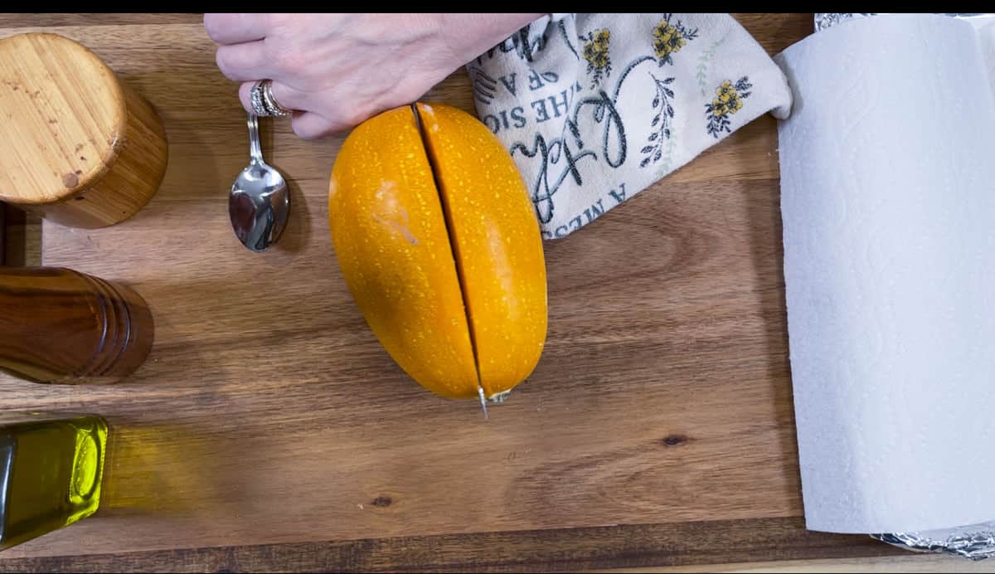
Input: Find the depth of the spot at <925, 259>.
Output: Approx. 49 cm.
Input: Please determine whether the kitchen towel at <618, 104> is closer to the camera than the orange squash.
Output: No.
Input: How much distance separates the camera from the metal spoon?
Output: Approx. 53 cm.
Input: Estimate the real-world distance between the orange squash at <439, 249> and the kitchen towel at <618, 104>.
Output: Approx. 17 cm.
Input: Please tell me the depth of the spot at <744, 429> as seen from the camera.
Output: Approx. 54 cm.
